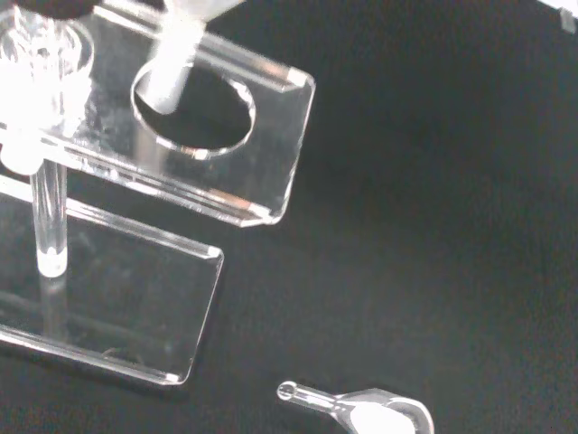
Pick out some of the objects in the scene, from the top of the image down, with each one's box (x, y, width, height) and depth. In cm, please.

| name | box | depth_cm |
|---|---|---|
| clear acrylic rack | [0, 0, 314, 385] | 20.1 |
| clear glass tube | [31, 160, 37, 118] | 26.1 |

